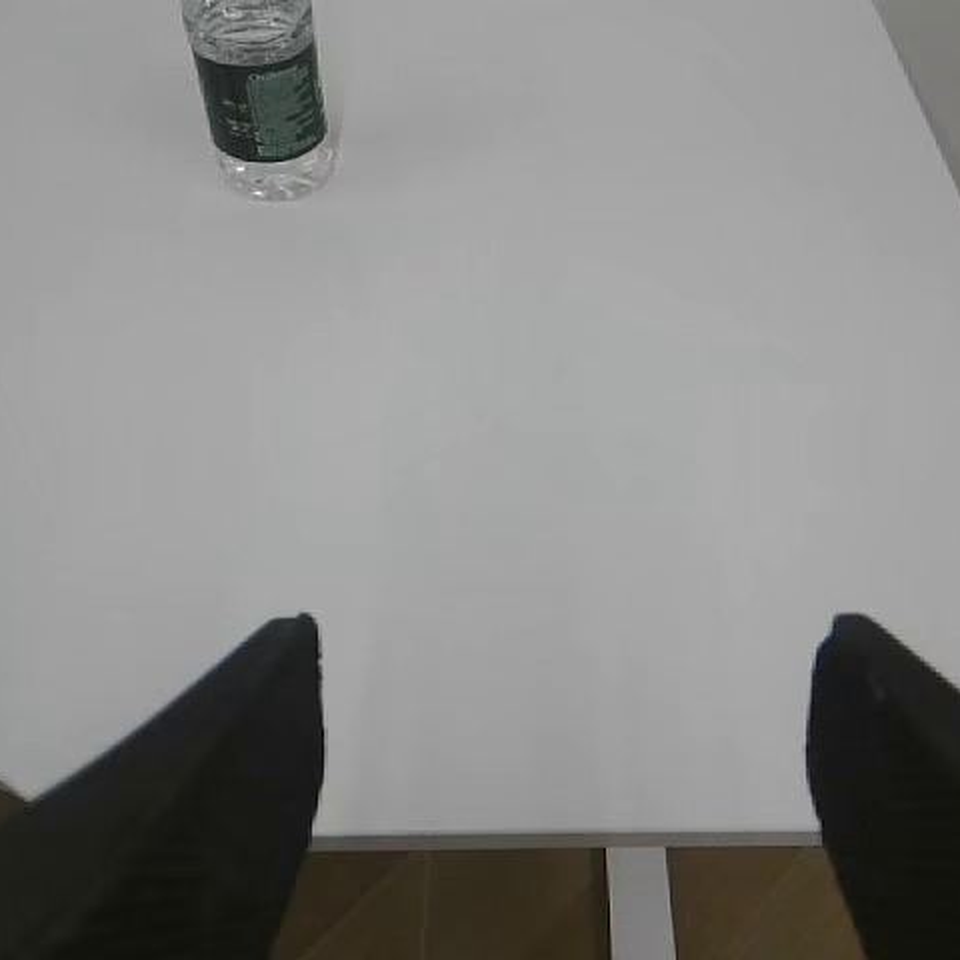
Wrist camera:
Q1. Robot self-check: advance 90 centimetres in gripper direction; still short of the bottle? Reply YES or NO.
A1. NO

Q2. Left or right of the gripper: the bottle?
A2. Left

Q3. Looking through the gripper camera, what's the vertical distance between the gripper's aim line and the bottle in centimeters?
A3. 5.2 centimetres up

